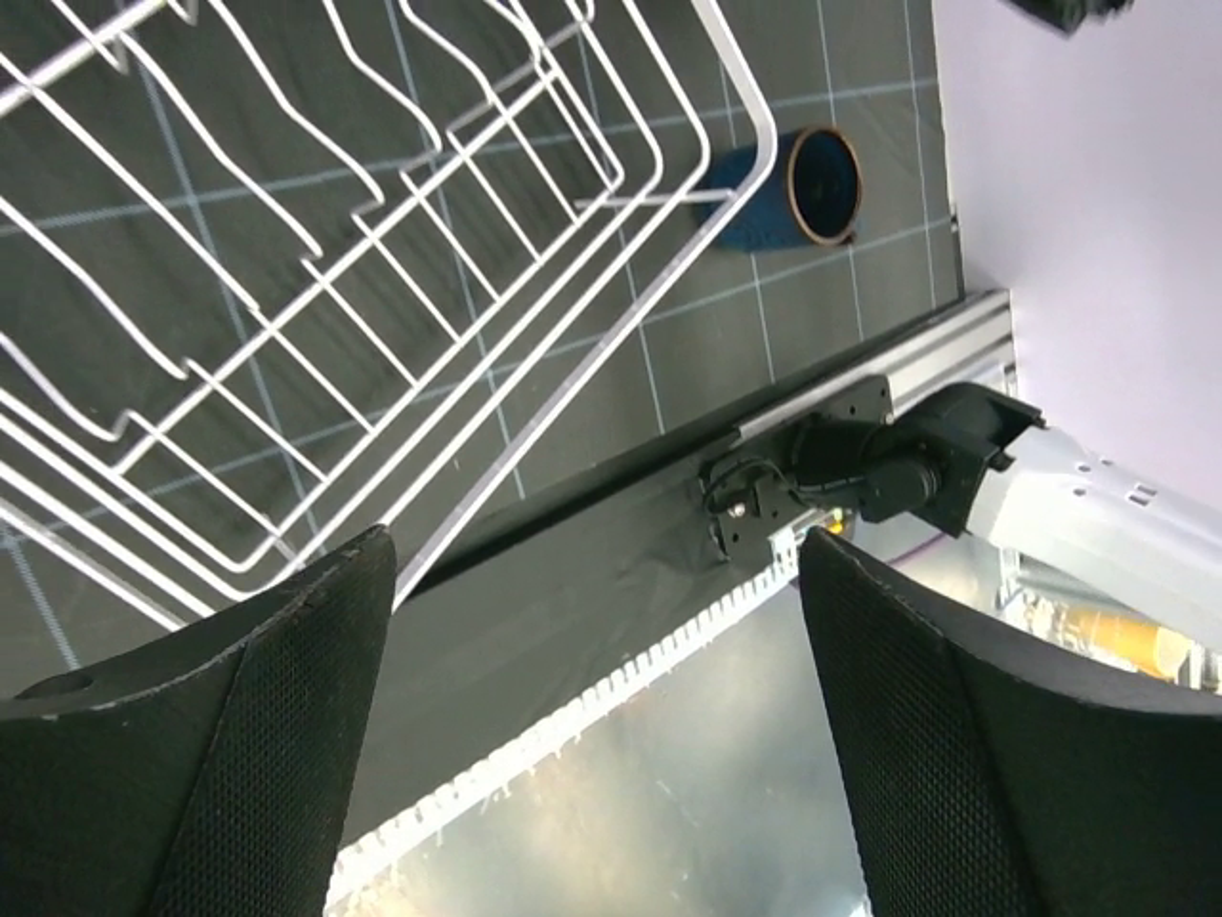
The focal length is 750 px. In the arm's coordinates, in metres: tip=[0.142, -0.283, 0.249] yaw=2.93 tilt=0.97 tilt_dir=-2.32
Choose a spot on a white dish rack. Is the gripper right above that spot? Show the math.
White dish rack: at (79, 497)
Going straight down, the gripper lands at: (285, 466)
Offset right in the picture ≈ -0.077 m
Offset up in the picture ≈ -0.008 m
Picture right, in the arm's axes = (cos(yaw), sin(yaw)) = (cos(2.93), sin(2.93)) = (-0.978, 0.210)
Picture up, in the arm's axes = (-sin(yaw), cos(yaw)) = (-0.210, -0.978)
Move = offset right × picture right + offset up × picture up = -0.077 × (-0.978, 0.210) + (-0.008) × (-0.210, -0.978) = (0.077, -0.008) m
New position = tip + move = (0.142, -0.283) + (0.077, -0.008) = (0.219, -0.291) m
Length of the move = √(0.077² + (-0.008)²) = 0.077 m
Lined up (within 0.02 m)? 0.077 ≥ 0.02, so no
